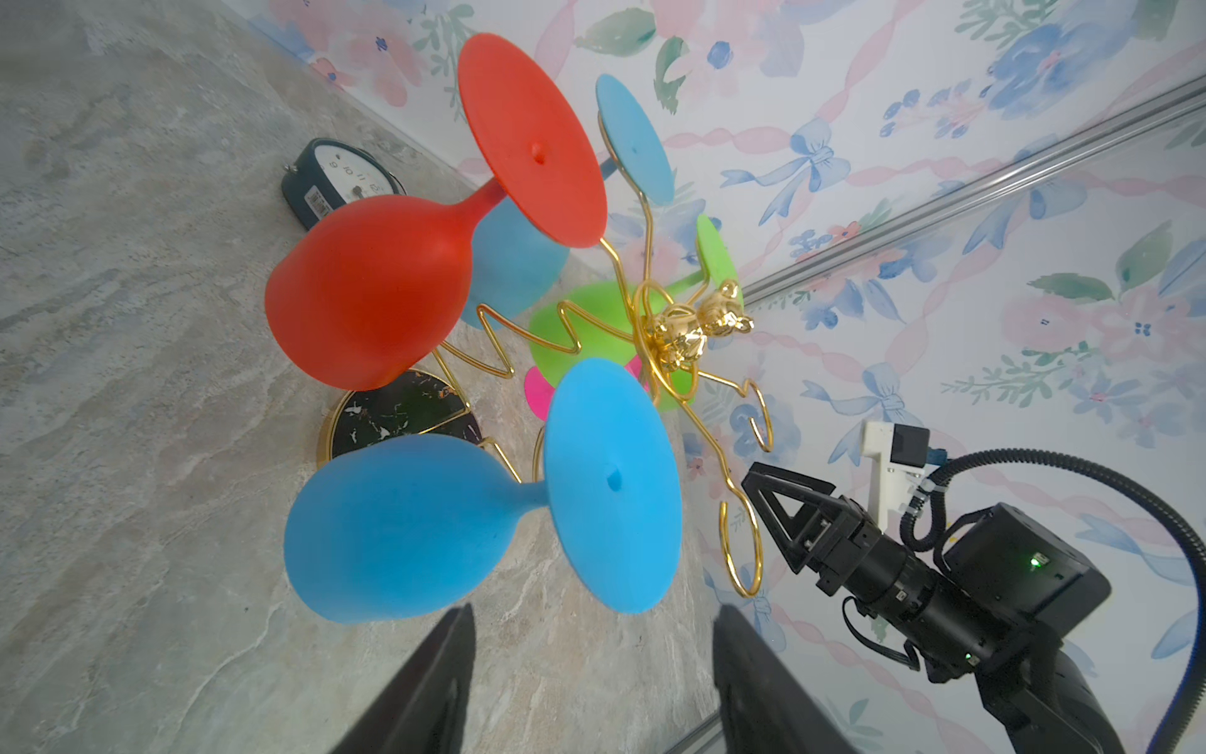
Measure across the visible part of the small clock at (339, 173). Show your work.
Real size ~ 8.5 cm
Endpoints: (283, 195), (375, 160)
Size in the image = sqrt((375 - 283)**2 + (195 - 160)**2) = 98 px
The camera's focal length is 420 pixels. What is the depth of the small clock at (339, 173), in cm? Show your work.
Depth = focal length * real size / size in the image = 420 * 8.5 / 98 = 36.4 cm
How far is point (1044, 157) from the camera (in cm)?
65.7
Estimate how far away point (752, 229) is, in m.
0.773
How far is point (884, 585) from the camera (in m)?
0.343
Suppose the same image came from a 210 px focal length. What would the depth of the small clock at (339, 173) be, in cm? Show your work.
Depth = focal length * real size / size in the image = 210 * 8.5 / 98 = 18.2 cm
